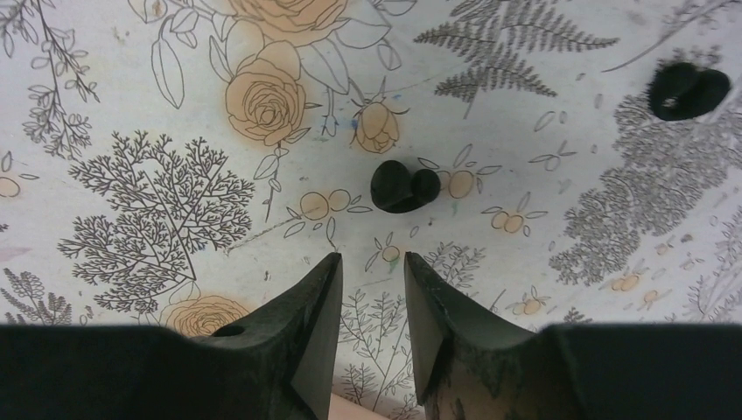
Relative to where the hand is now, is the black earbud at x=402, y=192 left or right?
My answer: right.
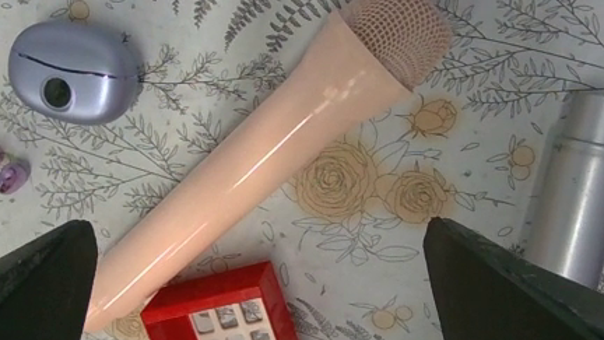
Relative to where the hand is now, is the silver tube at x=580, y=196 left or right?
My answer: right.
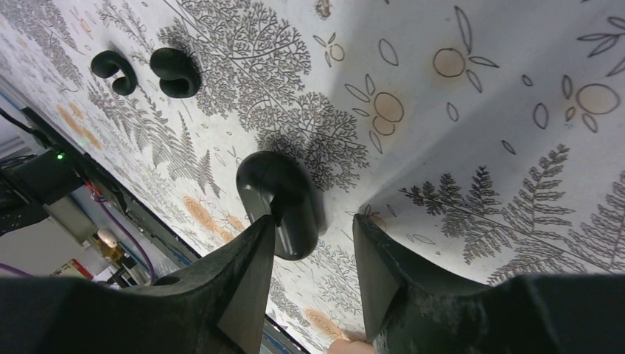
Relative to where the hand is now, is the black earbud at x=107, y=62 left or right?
My answer: left.
